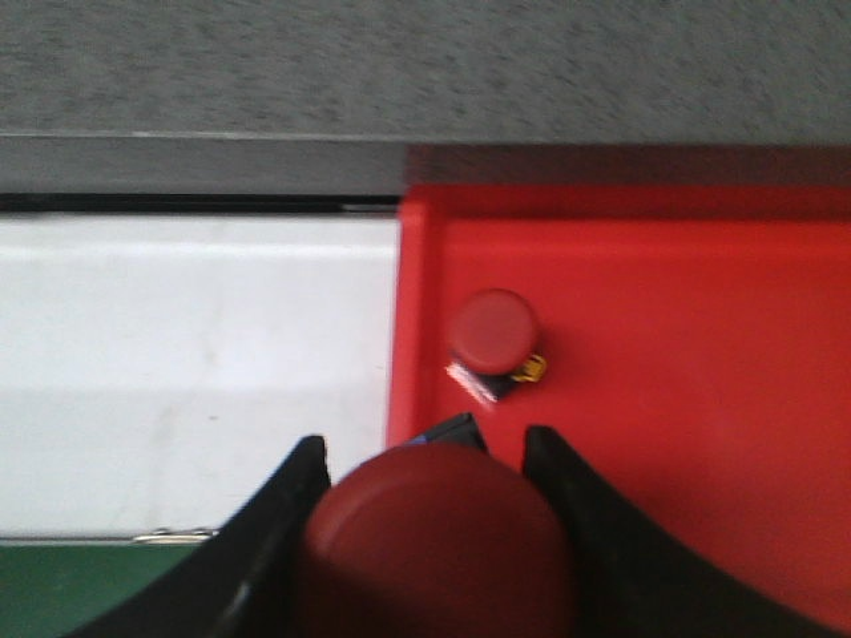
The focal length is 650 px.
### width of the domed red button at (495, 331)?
about 3.7 centimetres

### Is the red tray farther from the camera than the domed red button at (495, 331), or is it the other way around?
the red tray

